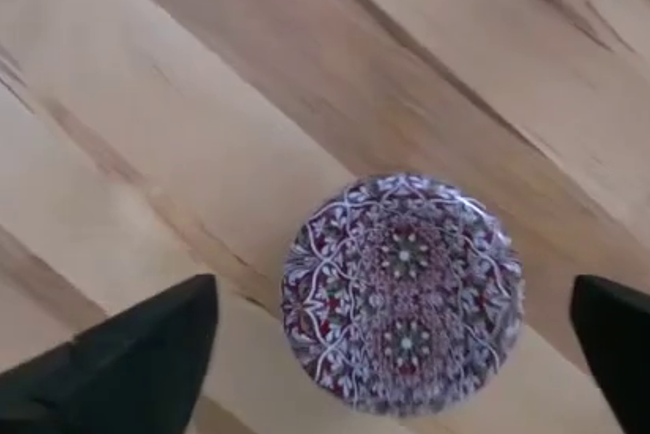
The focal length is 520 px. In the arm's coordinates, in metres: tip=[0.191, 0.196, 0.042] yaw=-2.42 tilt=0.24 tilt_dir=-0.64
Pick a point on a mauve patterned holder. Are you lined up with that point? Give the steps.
Mauve patterned holder: pixel (403, 295)
Going straight down, the gripper lands at: (401, 276)
Error right in the image ~ 0.000 m
Error up in the image ~ -0.004 m
Image right, in the arm's axes = (cos(yaw), sin(yaw)) = (cos(-2.42), sin(-2.42)) = (-0.751, -0.661)
Image up, in the arm's axes = (-sin(yaw), cos(yaw)) = (0.661, -0.751)
Move = error right * image right + error up * image up = 0.000 * (-0.751, -0.661) + (-0.004) * (0.661, -0.751) = (-0.003, 0.003) m
Goal = tip + move = (0.191, 0.196) + (-0.003, 0.003) = (0.188, 0.199) m
Length of the move = sqrt((-0.003)**2 + 0.003**2) = 0.004 m
Lined up (within 0.02 m)? 0.004 < 0.02, so yes
